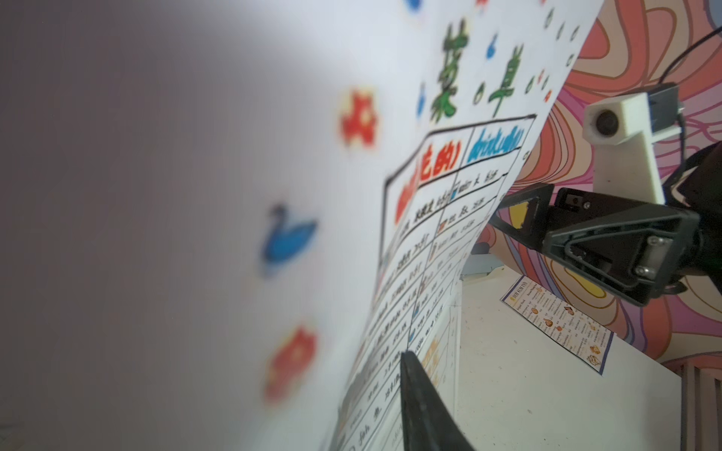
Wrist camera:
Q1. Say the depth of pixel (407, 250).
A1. 0.092 metres

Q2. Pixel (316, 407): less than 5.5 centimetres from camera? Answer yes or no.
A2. no

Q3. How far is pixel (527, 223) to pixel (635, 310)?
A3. 0.571 metres

